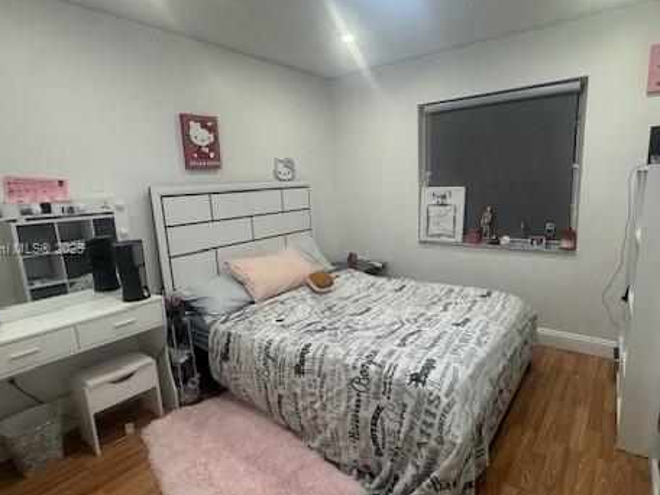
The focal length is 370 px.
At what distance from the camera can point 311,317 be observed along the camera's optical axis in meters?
2.37

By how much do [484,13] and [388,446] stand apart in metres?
2.64

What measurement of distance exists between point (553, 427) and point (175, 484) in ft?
6.56

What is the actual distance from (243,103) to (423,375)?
2.59 meters

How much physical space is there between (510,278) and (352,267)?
143 centimetres

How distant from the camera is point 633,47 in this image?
2.33 meters

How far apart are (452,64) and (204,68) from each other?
1.97m

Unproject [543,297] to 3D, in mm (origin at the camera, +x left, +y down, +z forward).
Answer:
(-1733, 404, 2935)

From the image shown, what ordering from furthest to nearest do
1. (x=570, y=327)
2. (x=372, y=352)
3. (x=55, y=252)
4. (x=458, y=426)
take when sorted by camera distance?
(x=570, y=327) > (x=55, y=252) > (x=372, y=352) > (x=458, y=426)

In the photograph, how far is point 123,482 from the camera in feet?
6.18

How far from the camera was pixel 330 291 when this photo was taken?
2.87 m

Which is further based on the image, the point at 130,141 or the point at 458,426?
the point at 130,141

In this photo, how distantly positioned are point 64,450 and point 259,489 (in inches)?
47.1

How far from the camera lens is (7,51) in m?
2.04

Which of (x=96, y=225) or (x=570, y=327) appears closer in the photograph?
(x=96, y=225)

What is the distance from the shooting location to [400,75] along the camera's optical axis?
3371mm

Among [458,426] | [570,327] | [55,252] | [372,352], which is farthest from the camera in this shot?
[570,327]

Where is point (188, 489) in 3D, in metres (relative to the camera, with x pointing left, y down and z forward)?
(0.65, 1.14, 1.78)

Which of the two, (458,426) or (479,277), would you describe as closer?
(458,426)

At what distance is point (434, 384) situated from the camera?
1544 mm

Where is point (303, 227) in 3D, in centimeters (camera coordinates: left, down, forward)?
(25, -19, 365)

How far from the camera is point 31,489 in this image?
188 cm

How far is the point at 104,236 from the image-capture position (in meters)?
2.35
